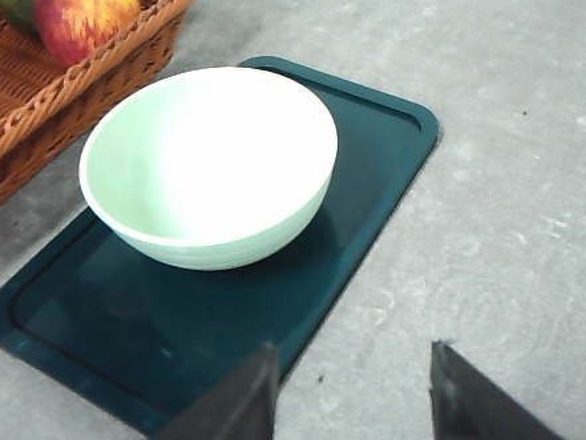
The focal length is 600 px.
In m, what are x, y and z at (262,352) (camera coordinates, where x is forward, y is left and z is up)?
(0.121, 0.006, -0.027)

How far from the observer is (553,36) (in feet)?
1.517

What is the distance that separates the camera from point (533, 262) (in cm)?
33.3

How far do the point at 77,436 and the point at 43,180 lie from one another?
180 mm

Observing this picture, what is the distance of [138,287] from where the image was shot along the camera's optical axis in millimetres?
343

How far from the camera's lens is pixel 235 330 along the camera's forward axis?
1.049 ft

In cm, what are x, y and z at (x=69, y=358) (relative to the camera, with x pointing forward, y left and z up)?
(31.6, 11.1, -6.9)

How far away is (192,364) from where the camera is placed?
1.016ft

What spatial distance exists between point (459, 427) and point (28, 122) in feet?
1.072

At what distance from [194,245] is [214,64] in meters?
0.228

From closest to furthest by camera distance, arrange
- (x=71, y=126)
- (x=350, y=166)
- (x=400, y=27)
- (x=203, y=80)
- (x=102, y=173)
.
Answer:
1. (x=102, y=173)
2. (x=203, y=80)
3. (x=350, y=166)
4. (x=71, y=126)
5. (x=400, y=27)

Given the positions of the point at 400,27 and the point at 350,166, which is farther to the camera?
the point at 400,27

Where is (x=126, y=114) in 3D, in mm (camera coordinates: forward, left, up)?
(346, 92, 58)

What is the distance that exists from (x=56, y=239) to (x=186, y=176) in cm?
8.3

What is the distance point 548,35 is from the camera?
0.463m

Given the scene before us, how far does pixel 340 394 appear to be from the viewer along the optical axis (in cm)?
29.7

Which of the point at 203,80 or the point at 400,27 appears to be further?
the point at 400,27

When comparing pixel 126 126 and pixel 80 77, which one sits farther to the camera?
pixel 80 77

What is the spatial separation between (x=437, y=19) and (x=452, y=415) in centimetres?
44.6

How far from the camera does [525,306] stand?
0.316 m

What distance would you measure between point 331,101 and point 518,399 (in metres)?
0.239

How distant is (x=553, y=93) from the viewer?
420 millimetres

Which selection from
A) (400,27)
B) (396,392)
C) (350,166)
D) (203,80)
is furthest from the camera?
(400,27)
